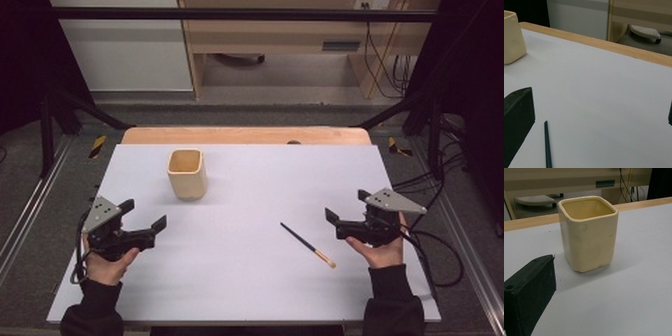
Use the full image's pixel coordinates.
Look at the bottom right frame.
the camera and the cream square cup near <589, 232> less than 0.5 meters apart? yep
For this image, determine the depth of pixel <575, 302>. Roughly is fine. 0.24 meters
